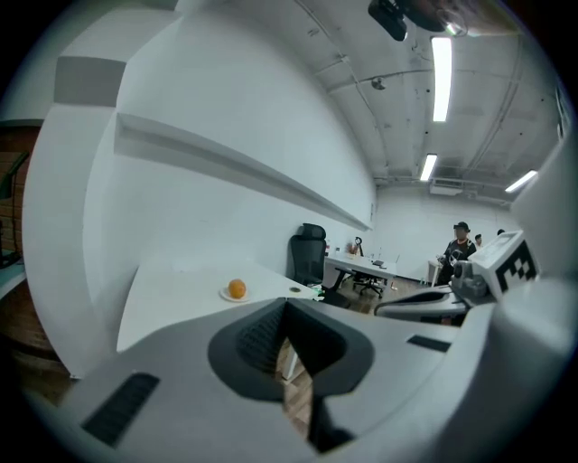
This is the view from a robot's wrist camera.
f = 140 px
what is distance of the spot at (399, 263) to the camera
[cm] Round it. about 345cm
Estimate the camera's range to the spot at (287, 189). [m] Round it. about 1.23m
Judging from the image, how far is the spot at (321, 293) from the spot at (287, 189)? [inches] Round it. about 42in
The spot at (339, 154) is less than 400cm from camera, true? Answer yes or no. yes
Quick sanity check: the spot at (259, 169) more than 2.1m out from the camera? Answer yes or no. no
